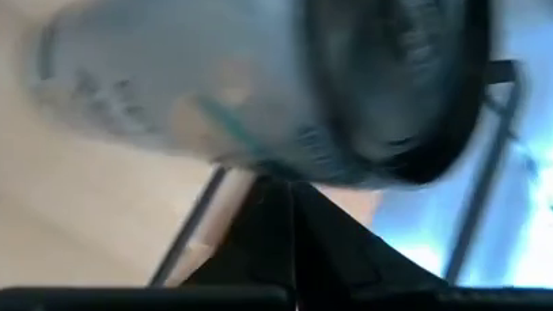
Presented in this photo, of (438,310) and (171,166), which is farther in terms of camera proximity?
(171,166)

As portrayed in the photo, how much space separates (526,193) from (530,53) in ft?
2.725

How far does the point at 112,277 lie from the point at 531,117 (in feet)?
9.836

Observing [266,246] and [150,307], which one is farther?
[266,246]

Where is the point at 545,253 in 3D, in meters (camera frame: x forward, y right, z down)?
(2.897, 1.665, 0.601)

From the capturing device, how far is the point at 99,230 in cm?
19.5

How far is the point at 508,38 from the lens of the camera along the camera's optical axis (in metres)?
2.500

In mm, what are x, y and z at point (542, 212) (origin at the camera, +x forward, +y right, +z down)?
(2857, 1635, 345)

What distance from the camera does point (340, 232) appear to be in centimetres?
7.8

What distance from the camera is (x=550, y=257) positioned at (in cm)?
294.4

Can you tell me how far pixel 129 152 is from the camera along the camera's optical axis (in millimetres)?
202

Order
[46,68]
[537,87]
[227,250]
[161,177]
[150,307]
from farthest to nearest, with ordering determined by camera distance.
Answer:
[537,87] > [161,177] > [46,68] > [227,250] > [150,307]

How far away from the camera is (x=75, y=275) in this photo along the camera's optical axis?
189 mm

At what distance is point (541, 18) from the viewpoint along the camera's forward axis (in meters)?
2.774

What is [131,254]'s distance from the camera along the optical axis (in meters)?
0.206

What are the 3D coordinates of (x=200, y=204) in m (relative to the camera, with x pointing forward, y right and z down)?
(0.240, -0.042, 0.026)

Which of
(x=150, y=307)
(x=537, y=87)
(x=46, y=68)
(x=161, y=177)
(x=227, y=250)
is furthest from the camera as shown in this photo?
(x=537, y=87)

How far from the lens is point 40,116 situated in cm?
17.5

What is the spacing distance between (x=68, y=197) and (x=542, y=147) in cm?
315.8

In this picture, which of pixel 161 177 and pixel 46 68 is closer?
pixel 46 68

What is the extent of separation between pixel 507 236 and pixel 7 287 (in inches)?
109.67

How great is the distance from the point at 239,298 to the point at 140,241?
186mm

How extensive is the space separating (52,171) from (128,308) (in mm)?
168
